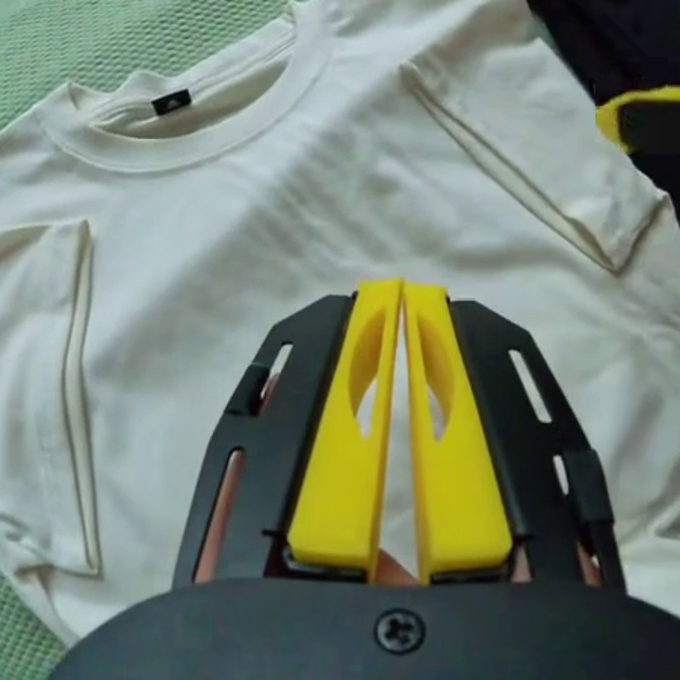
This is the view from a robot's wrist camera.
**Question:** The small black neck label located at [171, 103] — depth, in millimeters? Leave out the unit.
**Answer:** 228

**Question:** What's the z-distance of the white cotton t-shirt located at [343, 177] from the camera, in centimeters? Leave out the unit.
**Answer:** 23.0

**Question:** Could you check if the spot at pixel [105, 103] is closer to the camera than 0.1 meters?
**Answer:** no

